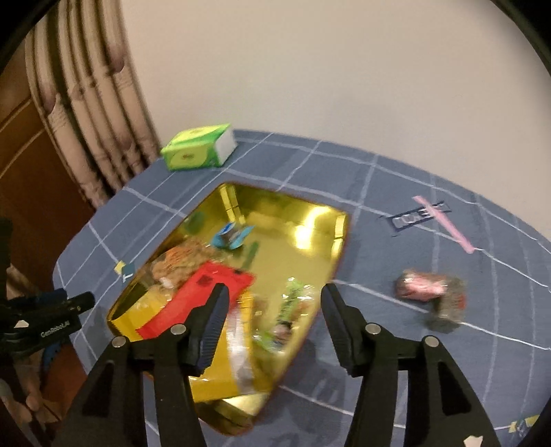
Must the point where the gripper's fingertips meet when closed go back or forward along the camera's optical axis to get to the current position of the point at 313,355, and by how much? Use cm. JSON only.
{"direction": "forward", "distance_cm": 4.1}

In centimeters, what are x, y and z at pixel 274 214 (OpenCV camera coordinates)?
(0.1, -2.5, 27.9)

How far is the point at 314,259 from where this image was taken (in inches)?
9.35

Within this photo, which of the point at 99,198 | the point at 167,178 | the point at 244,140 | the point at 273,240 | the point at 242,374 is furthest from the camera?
the point at 99,198

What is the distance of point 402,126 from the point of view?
311 millimetres

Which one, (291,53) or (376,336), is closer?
(376,336)

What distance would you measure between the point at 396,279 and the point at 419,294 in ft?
0.132

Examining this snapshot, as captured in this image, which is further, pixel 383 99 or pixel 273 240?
pixel 383 99

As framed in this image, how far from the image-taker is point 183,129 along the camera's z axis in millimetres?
640

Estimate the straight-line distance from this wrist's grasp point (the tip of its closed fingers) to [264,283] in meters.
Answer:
0.097

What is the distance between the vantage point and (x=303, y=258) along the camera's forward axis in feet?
0.789

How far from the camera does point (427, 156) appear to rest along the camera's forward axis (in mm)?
315

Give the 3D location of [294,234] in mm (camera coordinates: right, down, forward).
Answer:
(25, 2, 263)

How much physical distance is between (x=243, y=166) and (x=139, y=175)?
0.282 meters

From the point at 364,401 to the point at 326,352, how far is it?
14.6 centimetres

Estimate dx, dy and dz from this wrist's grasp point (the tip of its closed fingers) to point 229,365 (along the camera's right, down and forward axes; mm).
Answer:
(-34, 62, 5)

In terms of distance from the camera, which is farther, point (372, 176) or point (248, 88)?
point (248, 88)

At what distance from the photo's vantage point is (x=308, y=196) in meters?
0.309

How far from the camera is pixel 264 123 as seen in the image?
473 millimetres

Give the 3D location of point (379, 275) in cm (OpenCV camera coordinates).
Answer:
(11.8, 4.7, 21.5)

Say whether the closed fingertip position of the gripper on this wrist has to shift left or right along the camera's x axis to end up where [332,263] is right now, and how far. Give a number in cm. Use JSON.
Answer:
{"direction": "right", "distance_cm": 6.4}

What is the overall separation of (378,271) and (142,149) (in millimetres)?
950

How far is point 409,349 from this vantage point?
6.2 centimetres

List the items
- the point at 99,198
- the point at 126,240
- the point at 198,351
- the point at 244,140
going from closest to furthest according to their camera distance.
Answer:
the point at 198,351
the point at 126,240
the point at 244,140
the point at 99,198

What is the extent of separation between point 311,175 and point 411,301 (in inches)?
9.74

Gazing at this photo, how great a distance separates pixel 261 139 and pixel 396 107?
0.302 meters

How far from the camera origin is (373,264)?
22.4 cm
